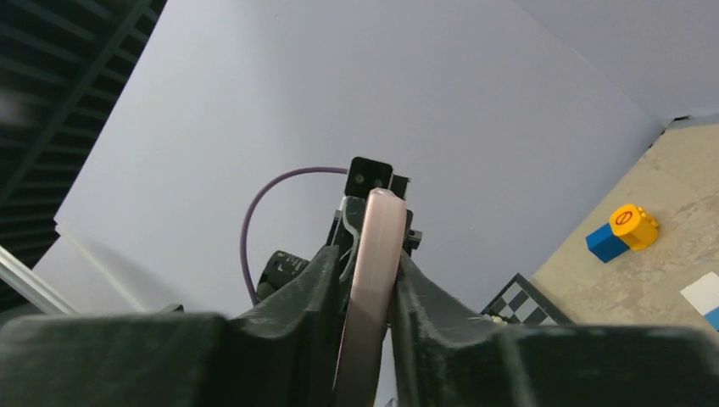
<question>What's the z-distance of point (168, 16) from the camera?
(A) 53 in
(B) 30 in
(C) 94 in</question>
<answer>B</answer>
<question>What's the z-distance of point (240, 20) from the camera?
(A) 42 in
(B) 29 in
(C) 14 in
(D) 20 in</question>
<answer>B</answer>
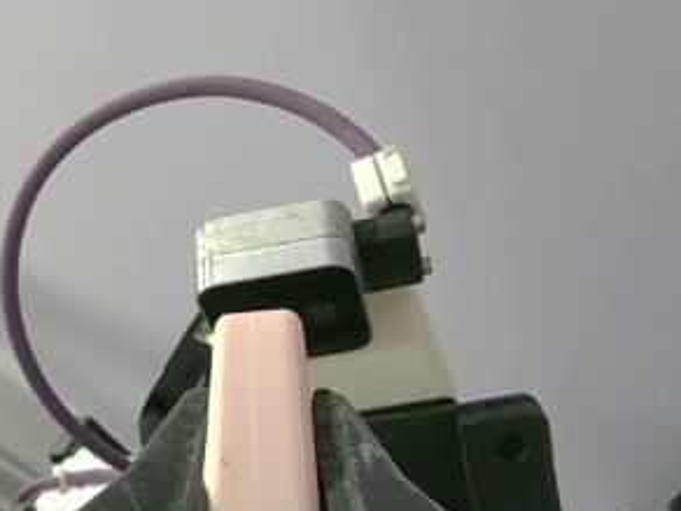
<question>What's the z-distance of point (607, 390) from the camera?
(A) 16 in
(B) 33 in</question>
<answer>B</answer>
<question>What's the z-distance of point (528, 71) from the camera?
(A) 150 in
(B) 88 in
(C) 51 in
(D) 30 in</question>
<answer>D</answer>
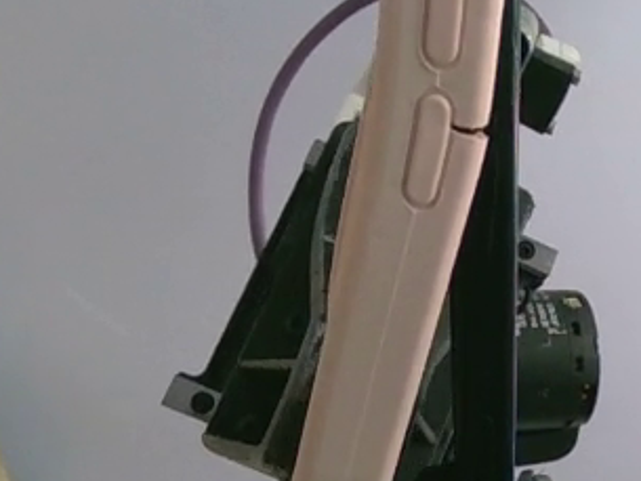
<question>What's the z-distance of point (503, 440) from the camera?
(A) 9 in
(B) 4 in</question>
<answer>B</answer>
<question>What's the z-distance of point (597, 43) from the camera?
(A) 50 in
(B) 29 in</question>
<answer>B</answer>
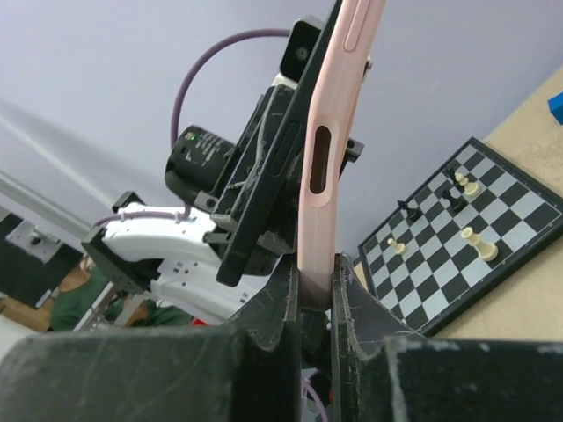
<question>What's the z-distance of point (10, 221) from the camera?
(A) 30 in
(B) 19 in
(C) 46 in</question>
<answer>C</answer>
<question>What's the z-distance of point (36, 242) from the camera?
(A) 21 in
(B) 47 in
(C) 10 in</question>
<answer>B</answer>
